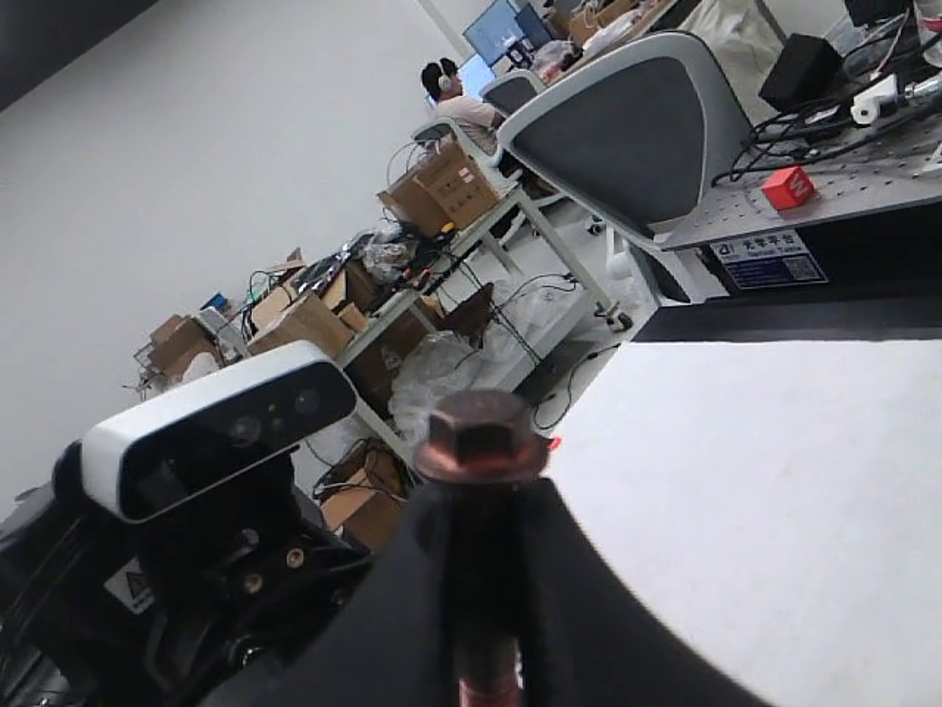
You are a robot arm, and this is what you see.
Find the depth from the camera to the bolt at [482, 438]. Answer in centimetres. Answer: 10.1
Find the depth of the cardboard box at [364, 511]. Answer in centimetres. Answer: 210.2
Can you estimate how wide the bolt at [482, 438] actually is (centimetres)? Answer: 1.6
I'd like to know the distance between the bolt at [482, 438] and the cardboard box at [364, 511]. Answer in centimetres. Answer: 209.6
